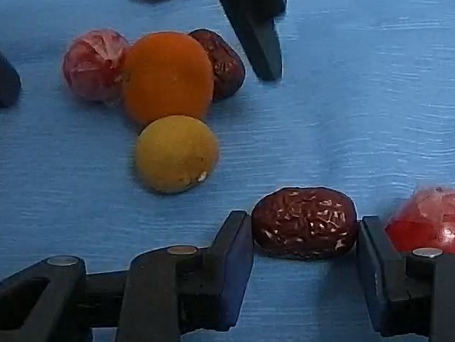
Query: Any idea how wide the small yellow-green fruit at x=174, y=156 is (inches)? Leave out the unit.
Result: 1.1
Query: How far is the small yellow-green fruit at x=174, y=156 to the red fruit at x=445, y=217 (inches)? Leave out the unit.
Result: 3.4
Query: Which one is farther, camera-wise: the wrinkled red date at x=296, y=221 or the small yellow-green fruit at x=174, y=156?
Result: small yellow-green fruit
